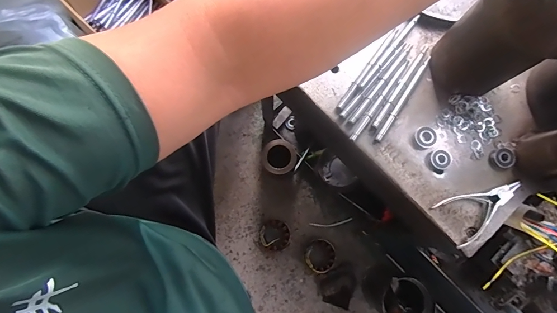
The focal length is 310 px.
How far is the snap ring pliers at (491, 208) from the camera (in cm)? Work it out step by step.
Edges: (431, 208), (521, 184)
Real size across the view ≈ 13.7 cm
Apparent size = sqrt((521 - 431)^2 + (208 - 184)^2) = 93 px
Depth = focal length * real size / apparent size = 310 * 13.7 / 93 = 45.7 cm
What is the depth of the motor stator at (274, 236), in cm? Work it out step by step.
Edges: (274, 219), (274, 250)
Real size across the view ≈ 8.7 cm
Apparent size = 250 - 219 = 31 px
Depth = focal length * real size / apparent size = 310 * 8.7 / 31 = 87.0 cm
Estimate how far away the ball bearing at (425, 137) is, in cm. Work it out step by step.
Edges: (413, 137), (437, 137)
Real size across the view ≈ 3.5 cm
Apparent size = 437 - 413 = 24 px
Depth = focal length * real size / apparent size = 310 * 3.5 / 24 = 45.2 cm
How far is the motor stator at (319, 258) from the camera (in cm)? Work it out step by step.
Edges: (319, 238), (319, 274)
Real size across the view ≈ 9.7 cm
Apparent size = 274 - 238 = 36 px
Depth = focal length * real size / apparent size = 310 * 9.7 / 36 = 83.5 cm
